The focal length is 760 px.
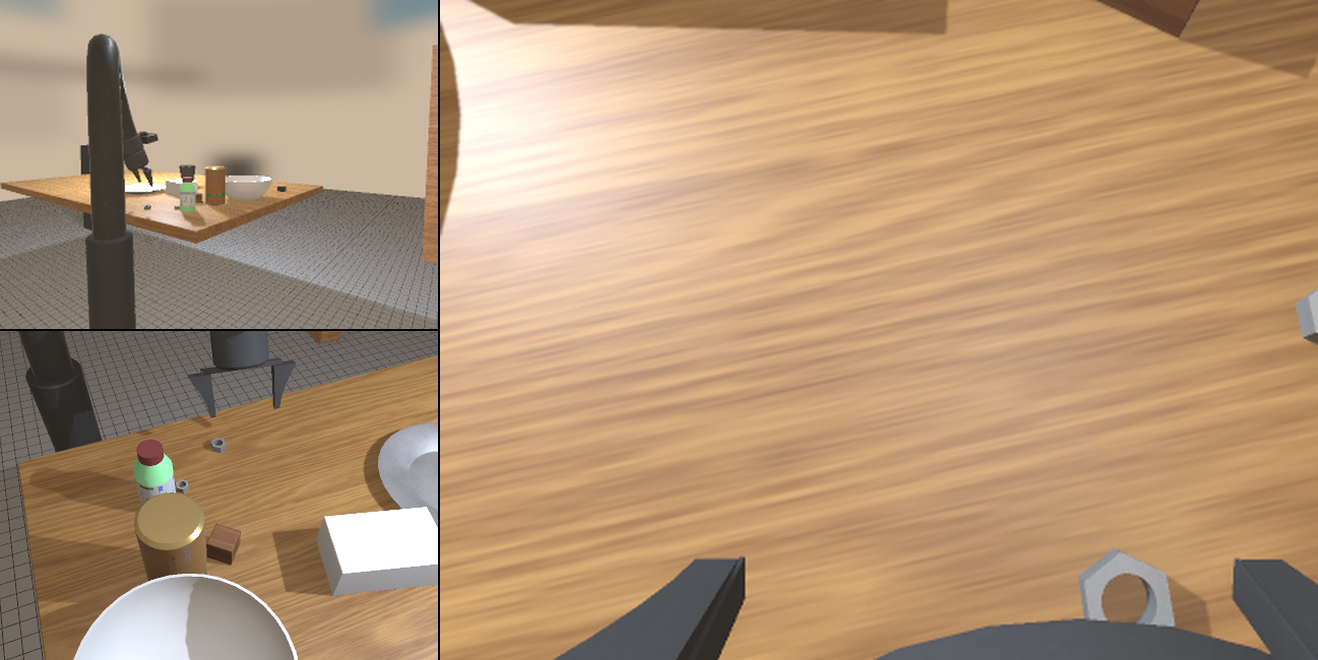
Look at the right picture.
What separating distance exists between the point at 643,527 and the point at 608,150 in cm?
10.6

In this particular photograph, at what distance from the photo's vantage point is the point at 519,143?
23.0 centimetres

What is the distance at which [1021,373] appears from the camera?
201mm

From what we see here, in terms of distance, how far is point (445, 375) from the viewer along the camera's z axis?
0.719 ft

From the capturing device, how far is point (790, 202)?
0.712ft

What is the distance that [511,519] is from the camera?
210 millimetres

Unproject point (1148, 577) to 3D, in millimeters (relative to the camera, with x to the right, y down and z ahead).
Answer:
(63, 57, 179)

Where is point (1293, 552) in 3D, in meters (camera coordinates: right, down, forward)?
(0.102, 0.055, 0.185)

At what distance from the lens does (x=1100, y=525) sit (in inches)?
7.56

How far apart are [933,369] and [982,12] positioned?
0.359 ft

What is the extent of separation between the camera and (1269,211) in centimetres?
20.1

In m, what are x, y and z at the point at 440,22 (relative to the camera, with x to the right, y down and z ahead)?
(-0.136, -0.096, 0.241)

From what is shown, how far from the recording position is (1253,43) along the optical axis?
21.0 cm

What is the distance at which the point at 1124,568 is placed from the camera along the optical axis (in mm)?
180
